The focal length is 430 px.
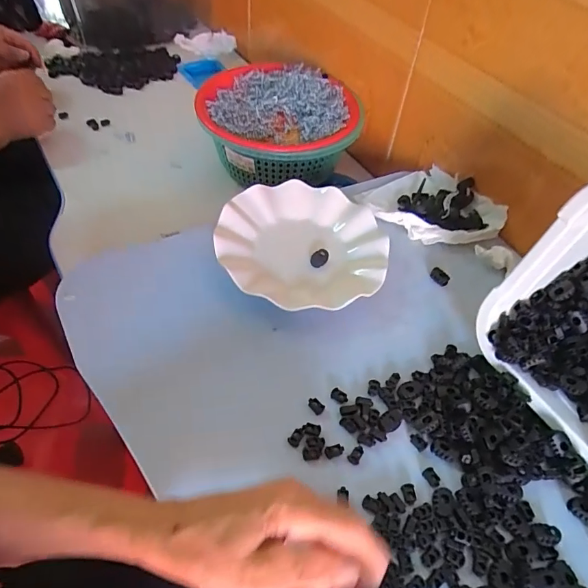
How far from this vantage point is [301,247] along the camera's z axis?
0.489 m

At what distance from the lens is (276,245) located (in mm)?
490

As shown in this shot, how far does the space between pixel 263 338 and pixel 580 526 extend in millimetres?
305

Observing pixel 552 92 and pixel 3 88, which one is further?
pixel 3 88

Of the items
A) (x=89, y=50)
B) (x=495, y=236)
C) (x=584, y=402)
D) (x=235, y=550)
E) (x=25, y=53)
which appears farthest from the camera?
(x=89, y=50)

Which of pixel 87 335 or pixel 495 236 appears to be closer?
pixel 87 335

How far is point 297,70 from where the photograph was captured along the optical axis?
680 mm

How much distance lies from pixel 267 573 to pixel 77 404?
500 millimetres

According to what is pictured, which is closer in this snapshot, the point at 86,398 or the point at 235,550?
the point at 235,550

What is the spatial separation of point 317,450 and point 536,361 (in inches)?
8.27

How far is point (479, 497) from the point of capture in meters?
0.325

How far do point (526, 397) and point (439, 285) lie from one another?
15.5 cm

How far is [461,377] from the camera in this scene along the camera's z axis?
0.397 metres

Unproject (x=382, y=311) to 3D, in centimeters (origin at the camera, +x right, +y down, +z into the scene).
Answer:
(9.0, 1.9, 43.6)

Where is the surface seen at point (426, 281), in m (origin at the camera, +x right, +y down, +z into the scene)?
(0.149, -0.012, 0.489)

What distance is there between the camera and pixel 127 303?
42.8 cm

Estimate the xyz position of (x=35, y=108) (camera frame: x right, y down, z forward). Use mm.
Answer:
(-398, -283, 706)

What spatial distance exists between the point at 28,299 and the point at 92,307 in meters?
0.527

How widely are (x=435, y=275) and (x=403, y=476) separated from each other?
0.235m

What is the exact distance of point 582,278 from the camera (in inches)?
15.87

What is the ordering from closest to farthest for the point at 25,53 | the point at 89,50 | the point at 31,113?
the point at 31,113
the point at 25,53
the point at 89,50

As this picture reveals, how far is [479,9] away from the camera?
474mm

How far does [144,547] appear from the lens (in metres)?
0.237
